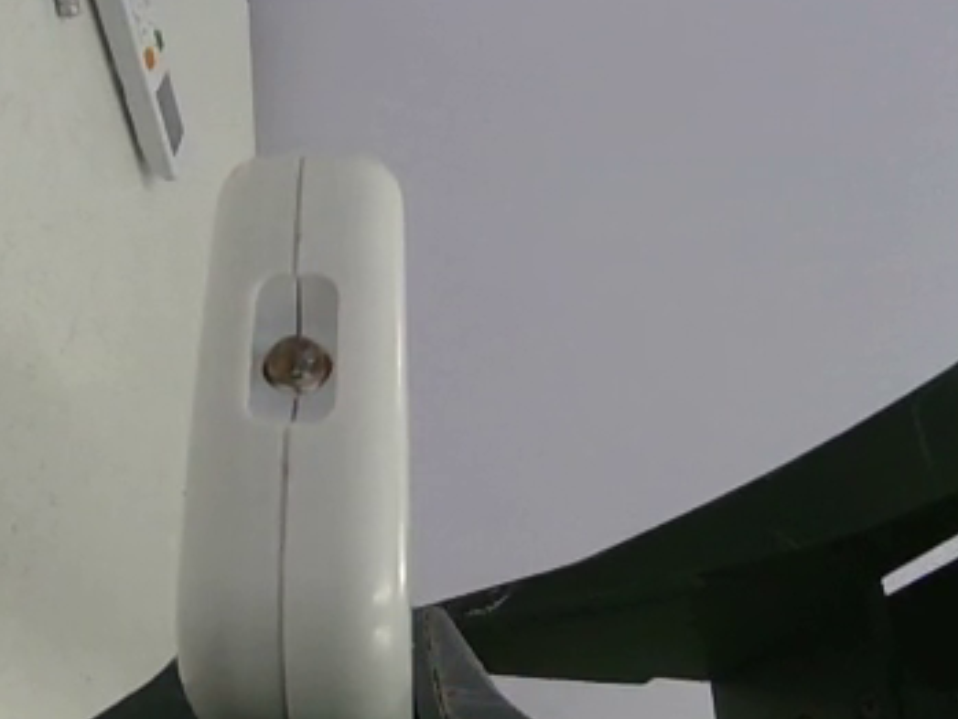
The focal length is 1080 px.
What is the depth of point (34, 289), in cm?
44.9
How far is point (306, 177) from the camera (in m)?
0.091
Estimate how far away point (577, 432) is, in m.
0.858
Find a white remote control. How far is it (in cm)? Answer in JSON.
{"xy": [297, 459], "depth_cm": 7.7}
